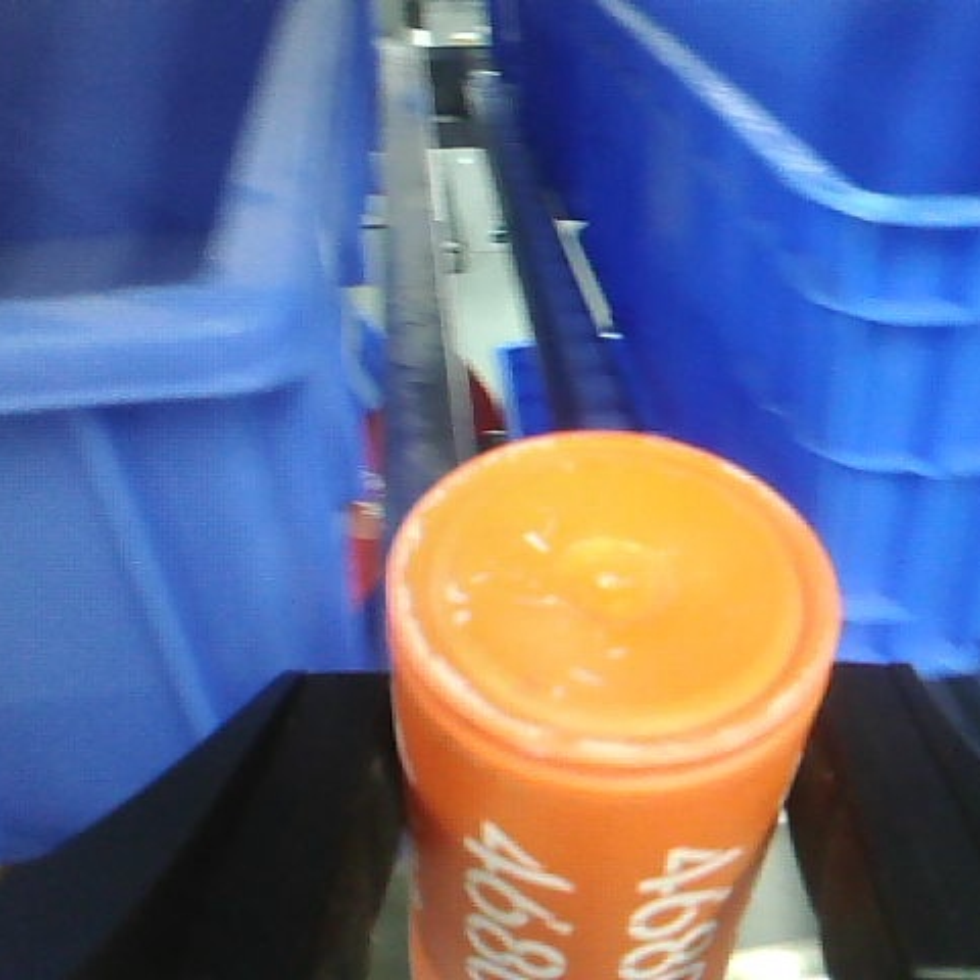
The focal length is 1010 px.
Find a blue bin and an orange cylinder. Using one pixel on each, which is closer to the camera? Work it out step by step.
Blue bin: at (944, 233), depth ≈ 24.1 cm
Orange cylinder: at (613, 607), depth ≈ 9.0 cm
Compare the depths: 9.0 < 24.1
Answer: orange cylinder
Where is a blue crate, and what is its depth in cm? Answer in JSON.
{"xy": [156, 448], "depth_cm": 18.9}
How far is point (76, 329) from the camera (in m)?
0.172
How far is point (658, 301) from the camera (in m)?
0.438
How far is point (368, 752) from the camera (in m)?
0.095
